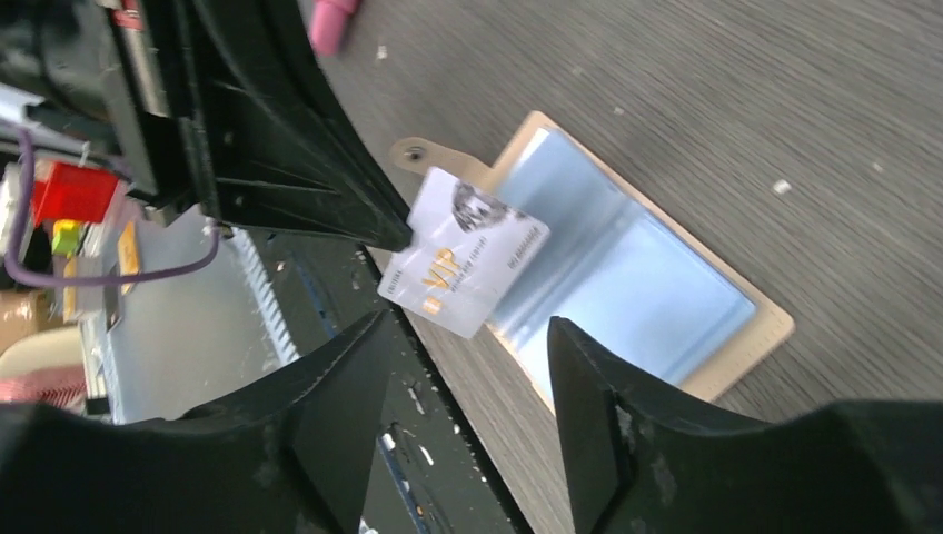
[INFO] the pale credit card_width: 5 cm
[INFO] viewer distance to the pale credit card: 21 cm
